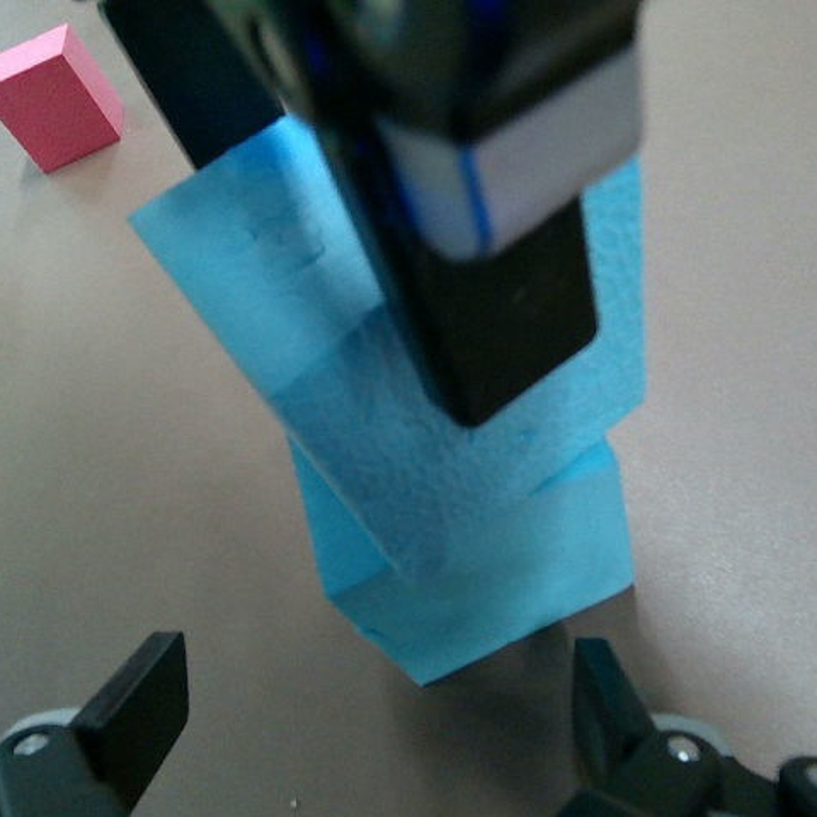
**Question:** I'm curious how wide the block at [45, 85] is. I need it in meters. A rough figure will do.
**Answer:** roughly 0.07 meters

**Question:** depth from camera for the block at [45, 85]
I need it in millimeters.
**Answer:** That's 417 millimeters.

